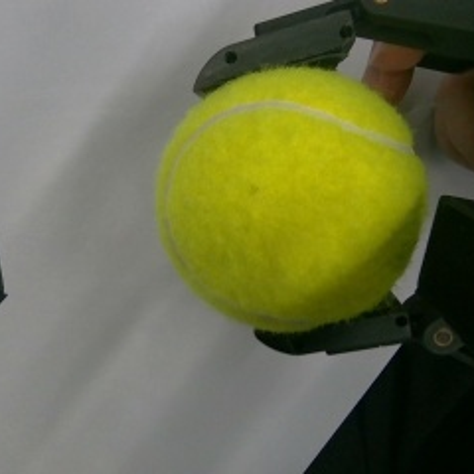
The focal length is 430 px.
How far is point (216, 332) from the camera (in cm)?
19.9
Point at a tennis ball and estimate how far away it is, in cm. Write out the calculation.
Location: (291, 182)
Endpoints: (157, 199), (425, 199)
Apparent size = 425 − 157 = 268 px
Physical size ≈ 6.1 cm
Depth = focal length × physical size / apparent size = 430 × 6.1 / 268 = 9.8 cm
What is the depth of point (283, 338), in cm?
11.5
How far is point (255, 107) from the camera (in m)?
0.09
